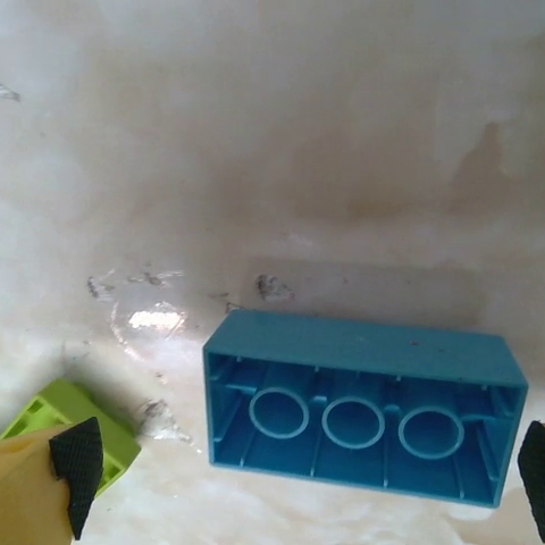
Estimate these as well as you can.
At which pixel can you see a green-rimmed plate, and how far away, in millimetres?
Can't see any green-rimmed plate

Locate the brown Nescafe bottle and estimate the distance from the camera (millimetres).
Not visible

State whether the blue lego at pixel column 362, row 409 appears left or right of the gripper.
Right

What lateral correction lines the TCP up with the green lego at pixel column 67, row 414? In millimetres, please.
64 millimeters left

